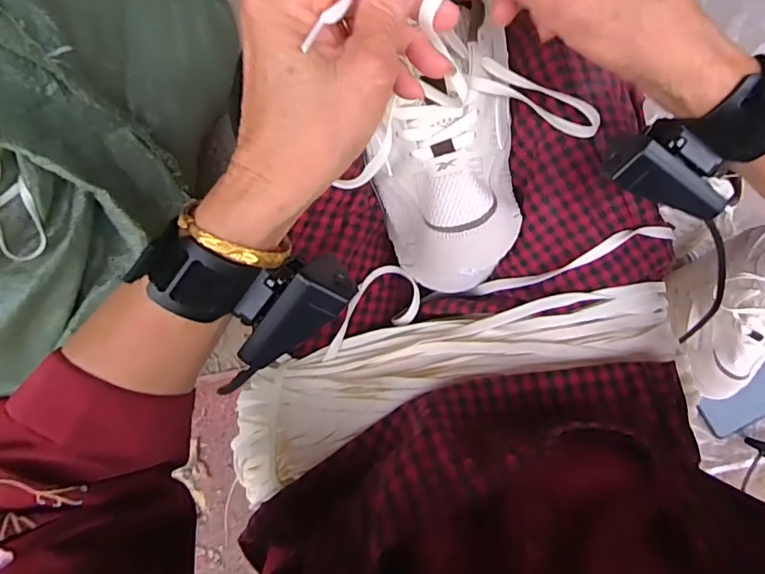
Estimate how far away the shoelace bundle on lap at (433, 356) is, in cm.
37.0
